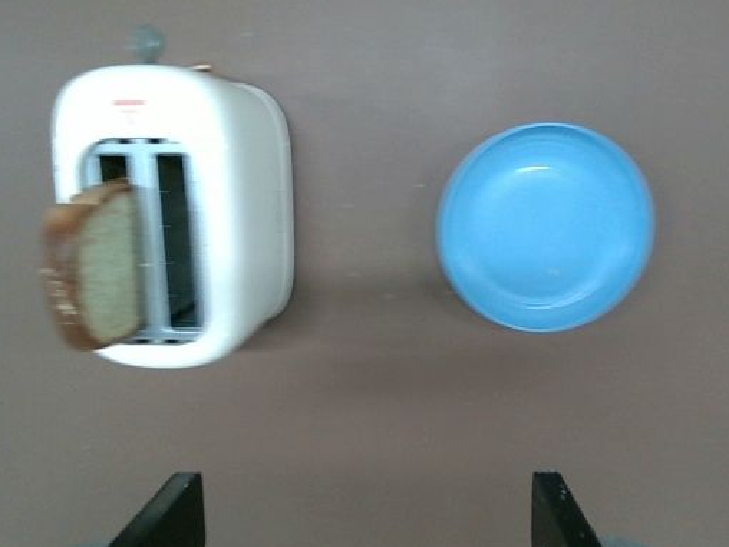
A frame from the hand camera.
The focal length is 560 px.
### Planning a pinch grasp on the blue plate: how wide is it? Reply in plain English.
Close to 20.3 cm.

